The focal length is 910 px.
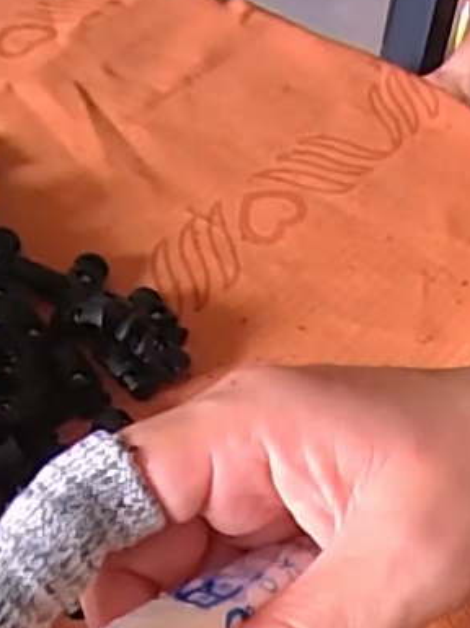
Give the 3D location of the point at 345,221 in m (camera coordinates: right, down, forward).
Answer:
(0.048, -0.040, 0.398)

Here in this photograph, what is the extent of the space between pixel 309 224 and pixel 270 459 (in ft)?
0.745

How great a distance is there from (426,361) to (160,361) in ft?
0.340

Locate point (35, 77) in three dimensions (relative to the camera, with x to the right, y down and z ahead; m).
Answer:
(-0.097, -0.114, 0.451)

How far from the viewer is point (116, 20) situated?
1.618ft

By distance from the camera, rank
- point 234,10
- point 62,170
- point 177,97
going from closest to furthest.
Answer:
point 62,170
point 177,97
point 234,10

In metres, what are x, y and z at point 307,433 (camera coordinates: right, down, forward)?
(0.015, 0.024, 0.179)

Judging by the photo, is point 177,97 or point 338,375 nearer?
point 338,375

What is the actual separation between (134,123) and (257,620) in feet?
1.021

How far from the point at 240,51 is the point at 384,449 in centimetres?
34.5

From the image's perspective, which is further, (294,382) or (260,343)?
(260,343)

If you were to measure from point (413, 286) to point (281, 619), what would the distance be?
22.9 centimetres

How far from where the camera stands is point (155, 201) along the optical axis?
0.398m

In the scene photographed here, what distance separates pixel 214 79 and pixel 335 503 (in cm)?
32.9

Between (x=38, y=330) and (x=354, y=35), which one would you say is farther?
(x=354, y=35)

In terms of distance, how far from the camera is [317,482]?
0.178m

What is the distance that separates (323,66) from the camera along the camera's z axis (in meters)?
0.481

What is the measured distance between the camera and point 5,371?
304 millimetres

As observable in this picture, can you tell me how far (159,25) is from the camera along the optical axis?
0.491 m

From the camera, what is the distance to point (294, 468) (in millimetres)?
178

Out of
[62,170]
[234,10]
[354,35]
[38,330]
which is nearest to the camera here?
[38,330]

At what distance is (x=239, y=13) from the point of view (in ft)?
1.642

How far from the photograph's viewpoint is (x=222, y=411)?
0.180 metres
